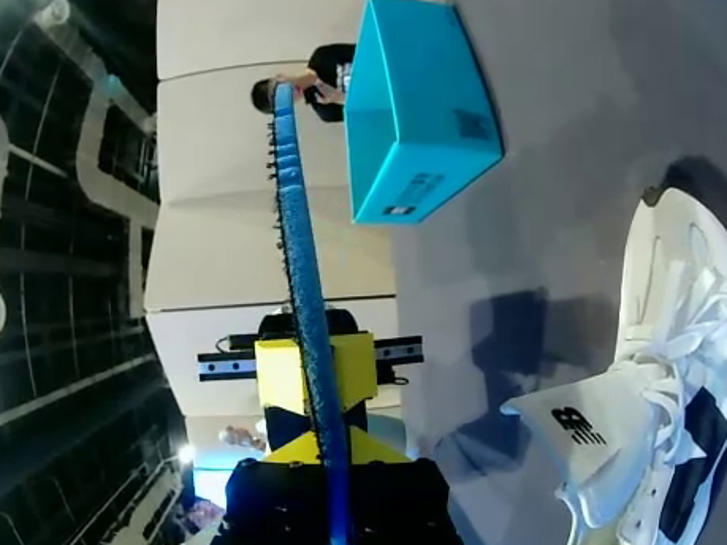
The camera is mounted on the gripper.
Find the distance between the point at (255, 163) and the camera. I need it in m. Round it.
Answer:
Around 1.8 m.
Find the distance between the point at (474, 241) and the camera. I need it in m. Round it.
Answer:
Around 0.5 m.
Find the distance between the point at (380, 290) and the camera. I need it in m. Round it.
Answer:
Around 1.7 m.
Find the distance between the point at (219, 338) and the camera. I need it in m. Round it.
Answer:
Around 1.6 m.
